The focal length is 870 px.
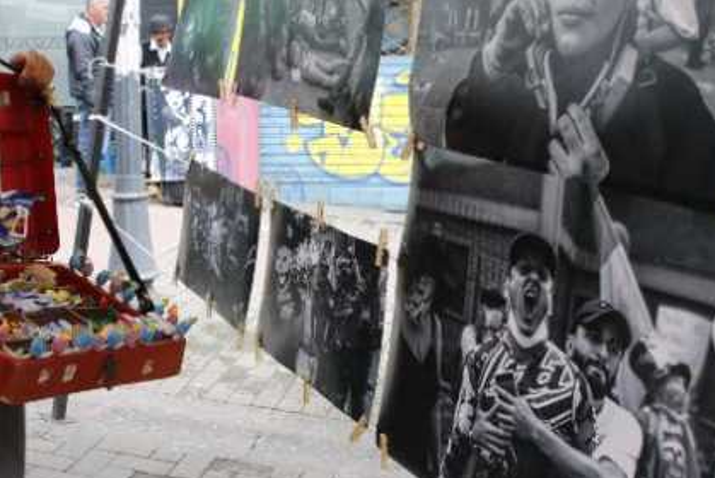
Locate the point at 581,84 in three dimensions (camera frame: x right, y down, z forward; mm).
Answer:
(531, -368, 2085)

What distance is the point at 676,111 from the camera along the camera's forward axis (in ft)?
6.20

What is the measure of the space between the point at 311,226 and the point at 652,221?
1.56 m

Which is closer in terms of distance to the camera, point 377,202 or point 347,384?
point 347,384

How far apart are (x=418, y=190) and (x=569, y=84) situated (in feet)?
2.20

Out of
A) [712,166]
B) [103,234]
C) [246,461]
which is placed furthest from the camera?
[103,234]

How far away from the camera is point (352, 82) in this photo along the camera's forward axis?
292 centimetres

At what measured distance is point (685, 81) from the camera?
1.87 metres

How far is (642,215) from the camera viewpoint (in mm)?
1980

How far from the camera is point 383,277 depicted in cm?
295

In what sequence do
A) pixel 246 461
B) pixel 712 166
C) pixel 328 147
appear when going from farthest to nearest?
pixel 328 147
pixel 246 461
pixel 712 166

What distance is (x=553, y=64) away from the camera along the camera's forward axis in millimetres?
2157

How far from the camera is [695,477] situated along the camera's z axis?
76.7 inches

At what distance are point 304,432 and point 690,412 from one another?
250cm

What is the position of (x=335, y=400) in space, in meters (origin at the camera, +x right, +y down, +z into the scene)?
(-0.08, 0.59, 3.26)

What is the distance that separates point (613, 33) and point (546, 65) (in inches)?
8.1

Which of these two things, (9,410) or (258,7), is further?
(258,7)

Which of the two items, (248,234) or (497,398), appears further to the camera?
(248,234)

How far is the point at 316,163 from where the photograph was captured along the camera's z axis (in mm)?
10115

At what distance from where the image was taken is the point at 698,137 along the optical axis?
1.86 meters

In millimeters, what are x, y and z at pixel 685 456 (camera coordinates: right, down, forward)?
(715, 474, 1963)

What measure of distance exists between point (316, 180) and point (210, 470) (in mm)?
6660

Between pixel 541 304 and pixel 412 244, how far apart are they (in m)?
0.56
